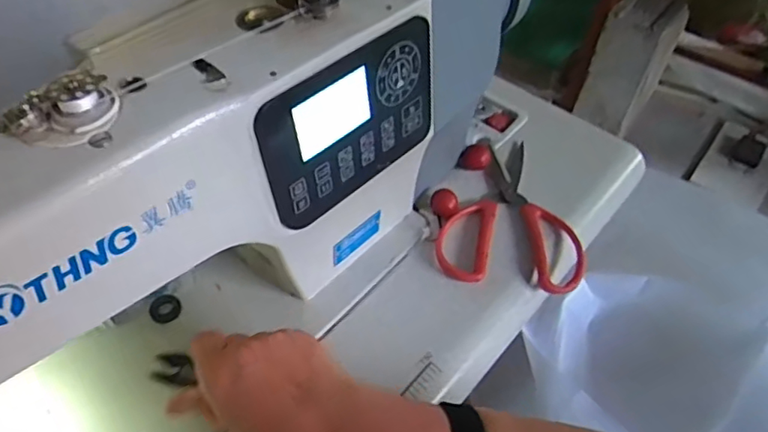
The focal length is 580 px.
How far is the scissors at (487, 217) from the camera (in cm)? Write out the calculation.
Edge pixels: (434, 251), (585, 252)
Physical size parallel to the image plane ~ 14.4 cm
Size in the image = sqrt((585 - 434)**2 + (252 - 251)**2) = 151 px
Depth = focal length * physical size / size in the image = 580 * 14.4 / 151 = 55.3 cm
